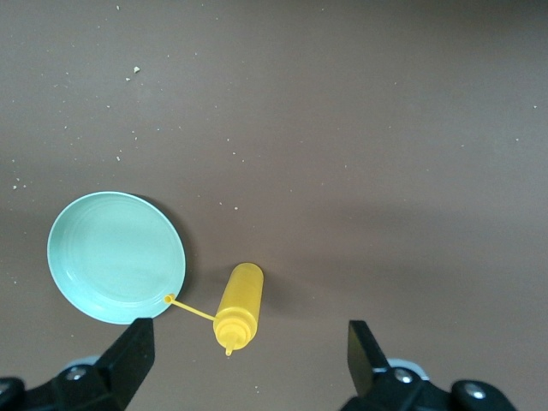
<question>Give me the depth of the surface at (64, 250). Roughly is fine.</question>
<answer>48 centimeters, roughly.</answer>
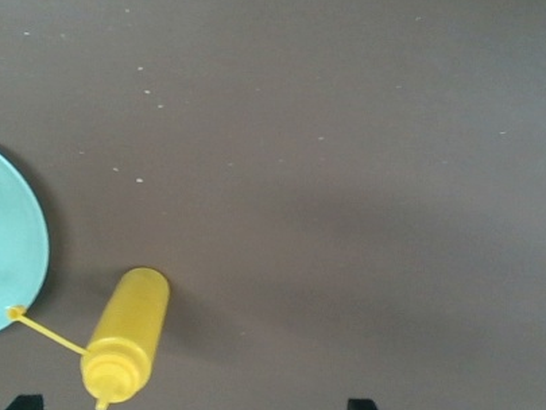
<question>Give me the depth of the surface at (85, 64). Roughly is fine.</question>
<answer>43 centimeters, roughly.</answer>
